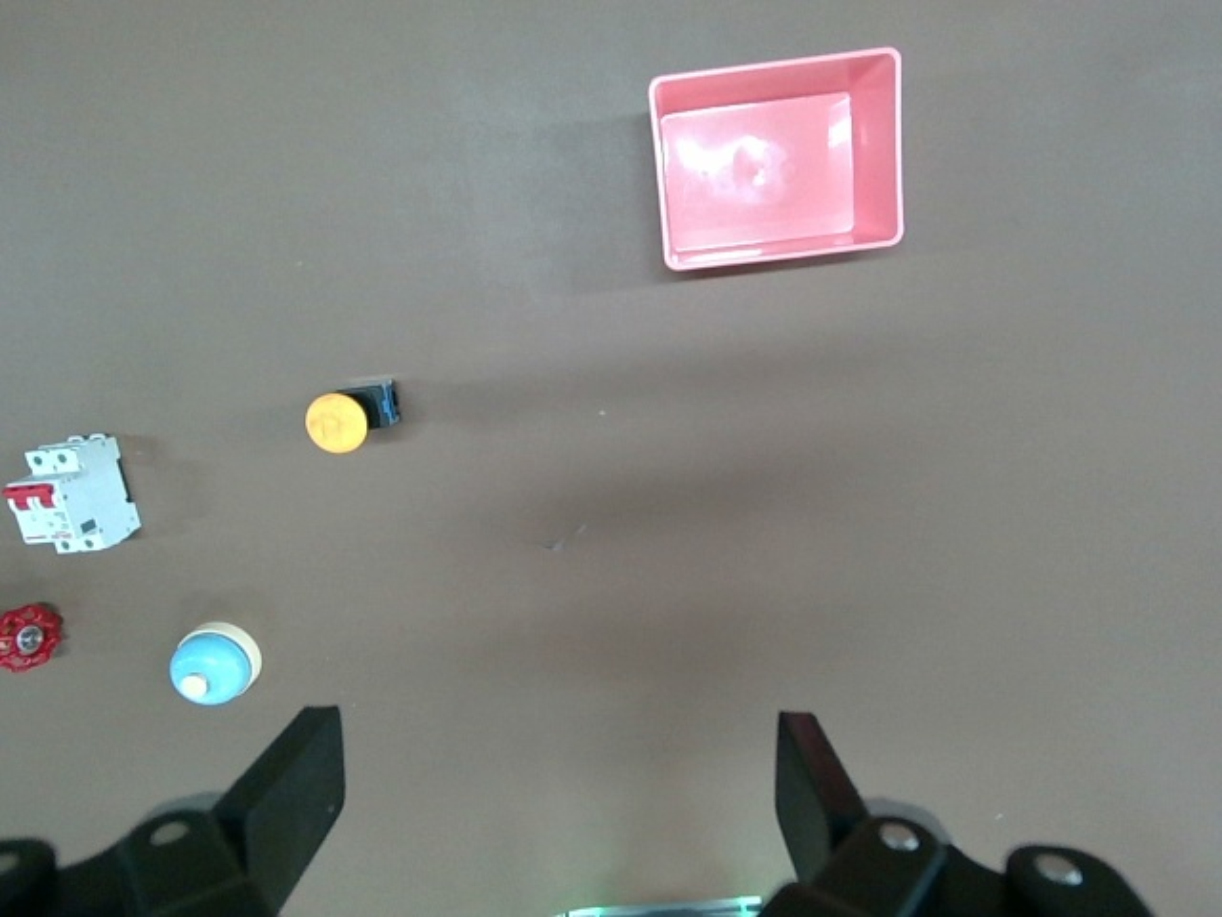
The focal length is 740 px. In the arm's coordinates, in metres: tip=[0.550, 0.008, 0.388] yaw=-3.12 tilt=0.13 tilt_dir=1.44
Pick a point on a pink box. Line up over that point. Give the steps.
Pink box: pixel (778, 153)
Spot straight below the gripper: (606, 412)
Offset right in the image ≈ 0.117 m
Offset up in the image ≈ 0.177 m
Image right, in the arm's axes = (cos(yaw), sin(yaw)) = (cos(-3.12), sin(-3.12)) = (-1.000, -0.022)
Image up, in the arm's axes = (-sin(yaw), cos(yaw)) = (0.022, -1.000)
Move = offset right × image right + offset up × image up = 0.117 × (-1.000, -0.022) + 0.177 × (0.022, -1.000) = (-0.113, -0.180) m
Target = tip + move = (0.550, 0.008) + (-0.113, -0.180) = (0.437, -0.172) m
Length of the move = √((-0.113)² + (-0.180)²) = 0.213 m
Already lined up (within 0.02 m)? 0.213 ≥ 0.02, so no
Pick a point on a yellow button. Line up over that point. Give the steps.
Yellow button: pixel (337, 425)
Spot straight below the gripper: (606, 412)
Offset right in the image ≈ -0.170 m
Offset up in the image ≈ 0.007 m
Image right, in the arm's axes = (cos(yaw), sin(yaw)) = (cos(-3.12), sin(-3.12)) = (-1.000, -0.022)
Image up, in the arm's axes = (-sin(yaw), cos(yaw)) = (0.022, -1.000)
Move = offset right × image right + offset up × image up = -0.170 × (-1.000, -0.022) + 0.007 × (0.022, -1.000) = (0.170, -0.003) m
Target = tip + move = (0.550, 0.008) + (0.170, -0.003) = (0.720, 0.005) m
Length of the move = √(0.170² + (-0.003)²) = 0.170 m
Already lined up (within 0.02 m)? 0.170 ≥ 0.02, so no
